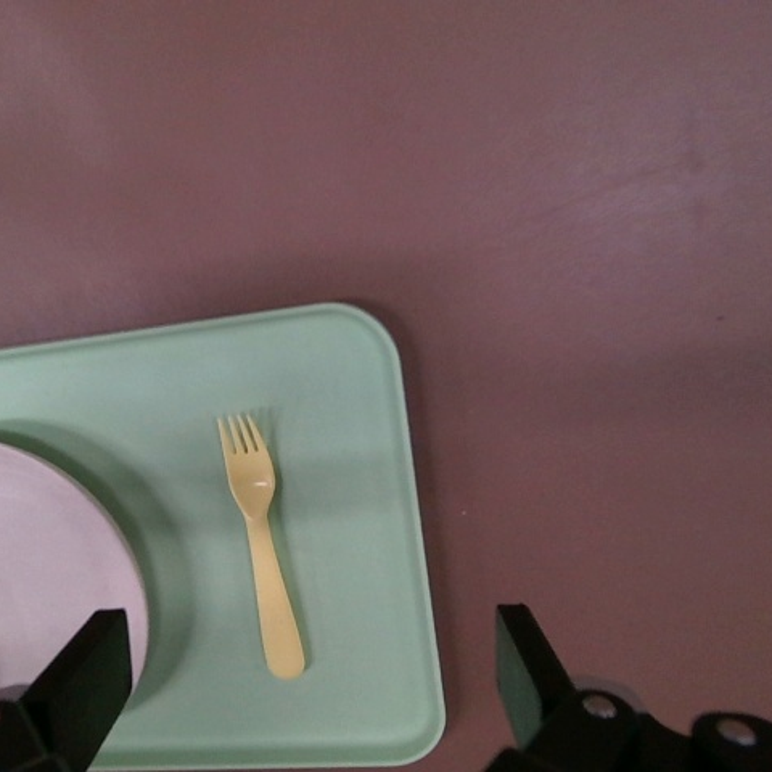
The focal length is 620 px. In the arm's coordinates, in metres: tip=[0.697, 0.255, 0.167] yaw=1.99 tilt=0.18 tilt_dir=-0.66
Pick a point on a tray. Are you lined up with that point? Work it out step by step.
Tray: at (353, 401)
Where the gripper would land: (380, 440)
Gap right in the picture ≈ -0.014 m
Gap up in the picture ≈ 0.020 m
Picture right, in the arm's axes = (cos(yaw), sin(yaw)) = (cos(1.99), sin(1.99)) = (-0.407, 0.913)
Picture up, in the arm's axes = (-sin(yaw), cos(yaw)) = (-0.913, -0.407)
Move = gap right * picture right + gap up * picture up = -0.014 * (-0.407, 0.913) + 0.020 * (-0.913, -0.407) = (-0.013, -0.021) m
Goal = tip + move = (0.697, 0.255) + (-0.013, -0.021) = (0.684, 0.234) m
Distance to move = sqrt((-0.013)^2 + (-0.021)^2) = 0.025 m
Lined up (within 0.02 m)? 0.025 >= 0.02, so no
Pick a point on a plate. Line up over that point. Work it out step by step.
Plate: at (28, 563)
Where the gripper would land: (380, 440)
Gap right in the picture ≈ -0.210 m
Gap up in the picture ≈ -0.081 m
Picture right, in the arm's axes = (cos(yaw), sin(yaw)) = (cos(1.99), sin(1.99)) = (-0.407, 0.913)
Picture up, in the arm's axes = (-sin(yaw), cos(yaw)) = (-0.913, -0.407)
Move = gap right * picture right + gap up * picture up = -0.210 * (-0.407, 0.913) + (-0.081) * (-0.913, -0.407) = (0.159, -0.159) m
Goal = tip + move = (0.697, 0.255) + (0.159, -0.159) = (0.856, 0.096) m
Distance to move = sqrt(0.159^2 + (-0.159)^2) = 0.225 m
Lined up to begin with (within 0.02 m)? 0.225 >= 0.02, so no
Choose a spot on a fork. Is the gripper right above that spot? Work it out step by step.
Fork: at (262, 546)
Where the gripper would land: (380, 440)
Gap right in the picture ≈ -0.064 m
Gap up in the picture ≈ -0.060 m
Picture right, in the arm's axes = (cos(yaw), sin(yaw)) = (cos(1.99), sin(1.99)) = (-0.407, 0.913)
Picture up, in the arm's axes = (-sin(yaw), cos(yaw)) = (-0.913, -0.407)
Move = gap right * picture right + gap up * picture up = -0.064 * (-0.407, 0.913) + (-0.060) * (-0.913, -0.407) = (0.081, -0.034) m
Goal = tip + move = (0.697, 0.255) + (0.081, -0.034) = (0.778, 0.221) m
Distance to move = sqrt(0.081^2 + (-0.034)^2) = 0.088 m
Lined up (within 0.02 m)? 0.088 >= 0.02, so no
